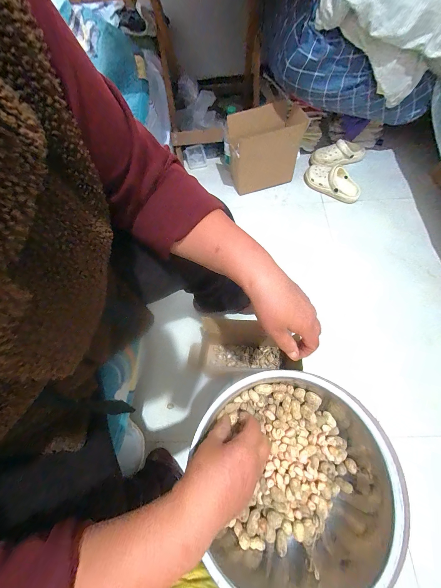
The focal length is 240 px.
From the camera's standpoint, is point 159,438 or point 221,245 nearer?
point 221,245

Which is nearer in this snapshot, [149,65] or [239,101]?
[149,65]

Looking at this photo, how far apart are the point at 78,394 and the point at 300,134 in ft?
2.910

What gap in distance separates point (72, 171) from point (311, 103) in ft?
3.022

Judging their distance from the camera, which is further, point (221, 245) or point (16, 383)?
point (221, 245)

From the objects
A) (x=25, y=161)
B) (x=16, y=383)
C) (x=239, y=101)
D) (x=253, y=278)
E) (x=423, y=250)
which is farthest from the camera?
(x=239, y=101)

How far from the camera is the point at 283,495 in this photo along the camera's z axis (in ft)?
1.039

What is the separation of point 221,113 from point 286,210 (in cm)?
43.0

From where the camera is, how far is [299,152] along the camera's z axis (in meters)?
1.002

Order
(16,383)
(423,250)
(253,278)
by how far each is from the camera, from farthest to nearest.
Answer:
(423,250)
(253,278)
(16,383)

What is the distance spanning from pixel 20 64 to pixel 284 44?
0.889 m

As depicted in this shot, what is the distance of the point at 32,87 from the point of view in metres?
0.135

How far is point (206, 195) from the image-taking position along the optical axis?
30.6 cm

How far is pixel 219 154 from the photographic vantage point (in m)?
1.012

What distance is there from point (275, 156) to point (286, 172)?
98 millimetres

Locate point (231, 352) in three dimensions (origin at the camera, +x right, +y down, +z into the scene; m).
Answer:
(0.033, 0.176, 0.709)

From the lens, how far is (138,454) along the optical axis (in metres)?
0.531

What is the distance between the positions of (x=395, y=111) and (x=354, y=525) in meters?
1.110

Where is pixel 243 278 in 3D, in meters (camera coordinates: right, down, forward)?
(0.026, -0.017, 0.269)

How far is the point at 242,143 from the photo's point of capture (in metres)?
0.805

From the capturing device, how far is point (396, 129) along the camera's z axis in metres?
0.875

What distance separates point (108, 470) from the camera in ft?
1.109

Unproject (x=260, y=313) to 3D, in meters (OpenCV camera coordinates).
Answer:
(0.046, 0.022, 0.273)
